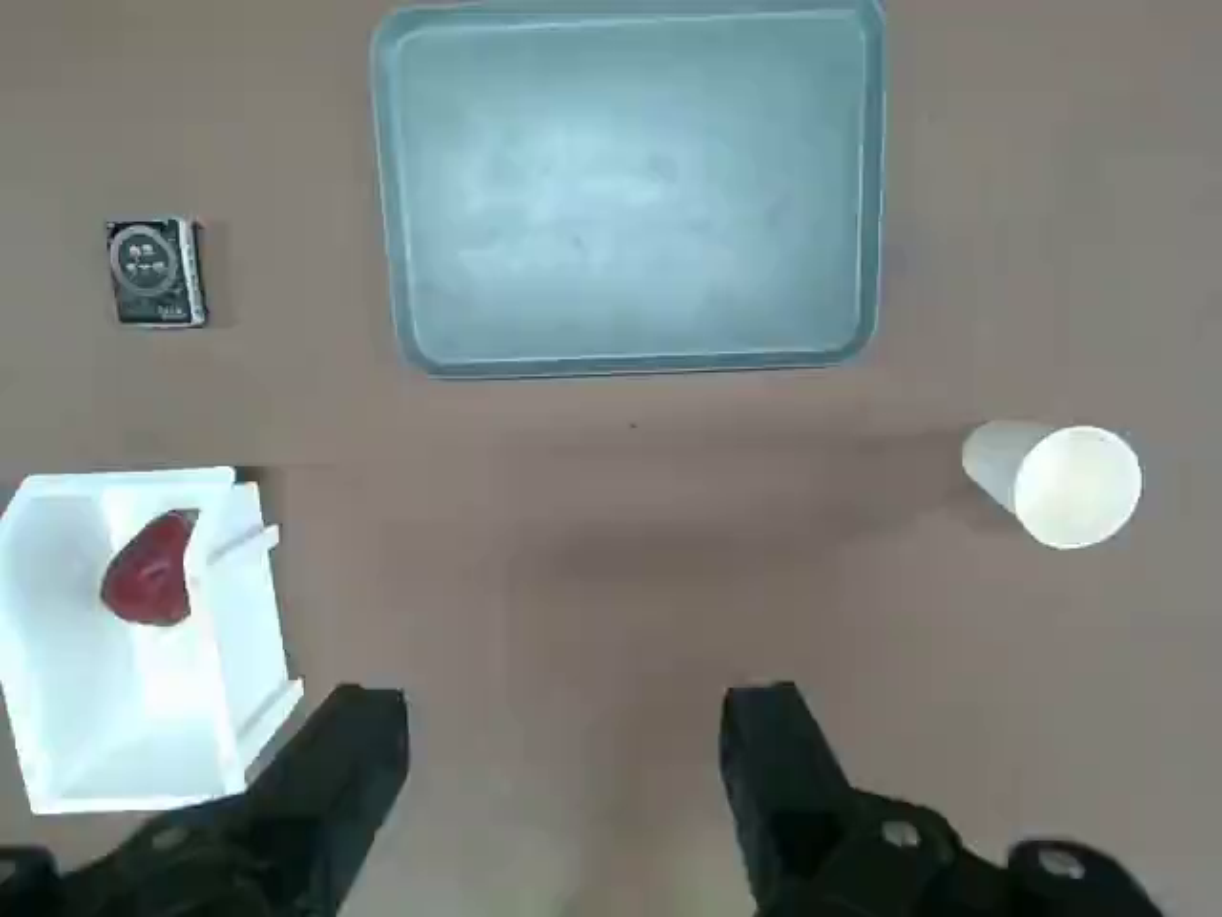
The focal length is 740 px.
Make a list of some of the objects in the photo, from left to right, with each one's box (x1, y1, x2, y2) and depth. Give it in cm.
white plastic container: [0, 468, 302, 814], 58.6 cm
red fruit: [101, 510, 197, 627], 52.2 cm
small black box: [107, 216, 208, 329], 52.0 cm
blue tray: [372, 0, 886, 378], 52.3 cm
white cup: [962, 420, 1142, 550], 46.4 cm

